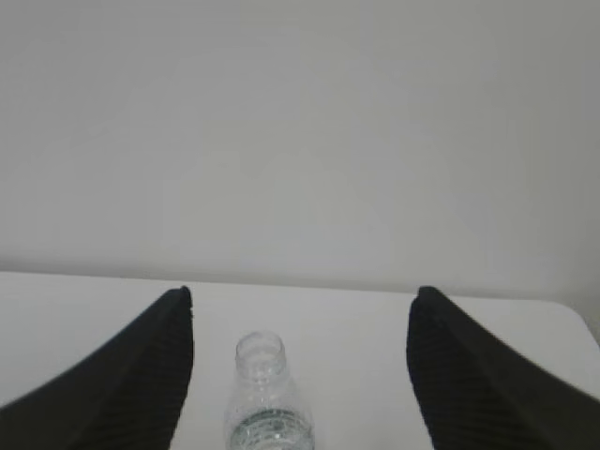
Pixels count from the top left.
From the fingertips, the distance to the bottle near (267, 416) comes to 8 inches.
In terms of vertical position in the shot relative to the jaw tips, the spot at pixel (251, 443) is further down.
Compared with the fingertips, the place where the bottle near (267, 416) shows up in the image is lower.
